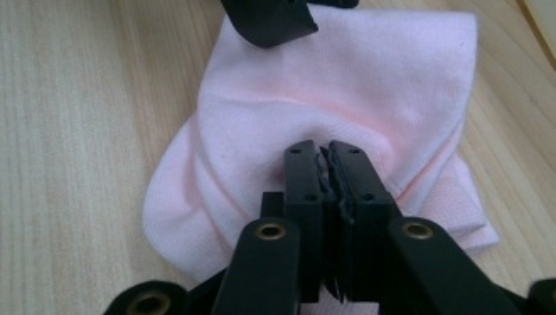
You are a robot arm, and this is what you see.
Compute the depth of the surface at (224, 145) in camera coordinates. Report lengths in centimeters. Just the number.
9.4

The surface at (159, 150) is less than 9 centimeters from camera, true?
No

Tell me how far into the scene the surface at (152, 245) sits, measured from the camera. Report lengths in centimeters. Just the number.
10.1

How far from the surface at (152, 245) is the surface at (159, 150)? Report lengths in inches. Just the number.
1.2

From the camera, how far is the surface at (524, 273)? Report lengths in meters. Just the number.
0.118

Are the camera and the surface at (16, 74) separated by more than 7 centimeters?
Yes

